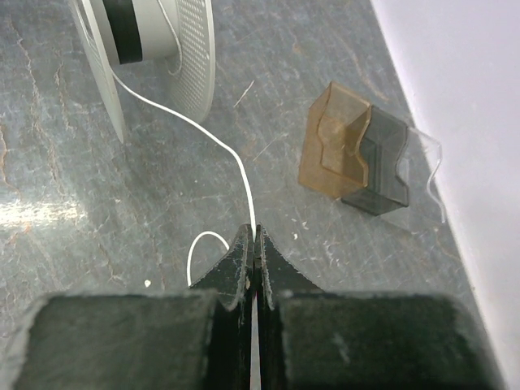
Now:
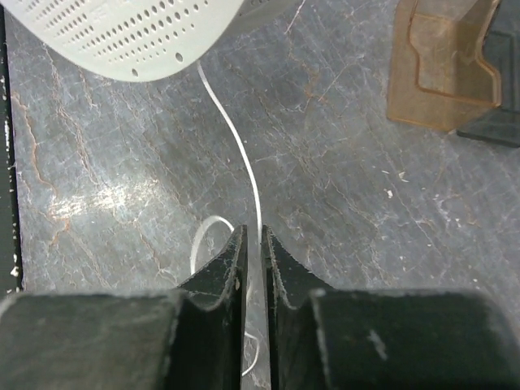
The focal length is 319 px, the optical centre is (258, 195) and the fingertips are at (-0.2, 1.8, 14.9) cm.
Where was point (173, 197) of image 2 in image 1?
[131, 216]
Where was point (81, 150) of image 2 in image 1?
[52, 164]
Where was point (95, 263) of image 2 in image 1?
[51, 265]
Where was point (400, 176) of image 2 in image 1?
[303, 225]
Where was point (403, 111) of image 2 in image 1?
[309, 179]
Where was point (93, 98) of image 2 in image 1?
[69, 121]
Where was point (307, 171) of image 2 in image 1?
[239, 211]
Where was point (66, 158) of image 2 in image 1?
[35, 167]
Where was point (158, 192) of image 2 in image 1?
[119, 211]
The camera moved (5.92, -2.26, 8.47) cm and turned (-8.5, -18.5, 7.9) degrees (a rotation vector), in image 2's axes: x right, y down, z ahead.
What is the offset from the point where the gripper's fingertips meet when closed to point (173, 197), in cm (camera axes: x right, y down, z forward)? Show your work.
In image 1: (131, 216)
Lens distortion: small
Without the rotation = (131, 216) rotated by (8.5, 18.5, -7.9) degrees = (241, 178)
Parallax in x = 241 - 173 = 68 px
Pixels from centre = 241 - 258 = -17 px
Depth = (focal length * move right - pixels from centre * move ahead) / parallax = (319 * 5.92 - (-17) * 8.47) / 68 = (1888.48 - (-143.99)) / 68 = 2032.47 / 68 = 29.9 cm
Right of the camera = (x - centre x) * depth / focal length = (173 - 258) * 29.9 / 319 = -8.0 cm
Down from the camera = (y - centre y) * depth / focal length = (197 - 195) * 29.9 / 319 = 0.2 cm
Offset = (right, down, depth) - fingertips = (-8.0, 0.2, 29.9) - (-0.2, 1.8, 14.9) = (-7.8, -1.6, 15.0) cm
Between the fingers? no
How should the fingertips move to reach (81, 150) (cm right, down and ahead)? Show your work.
In image 1: (52, 164)
Lens distortion: small
Without the rotation = (52, 164) rotated by (8.5, 18.5, -7.9) degrees = (169, 142)
Parallax in x = 169 - 81 = 88 px
Pixels from centre = 169 - 258 = -89 px
Depth = (focal length * move right - pixels from centre * move ahead) / parallax = (319 * 5.92 - (-89) * 8.47) / 88 = (1888.48 - (-753.83)) / 88 = 2642.31 / 88 = 30.0 cm
Right of the camera ~ -16.8 cm
Down from the camera ~ -4.3 cm
Offset = (right, down, depth) - fingertips = (-16.8, -4.3, 30.0) - (-0.2, 1.8, 14.9) = (-16.6, -6.1, 15.1) cm
Between the fingers? no
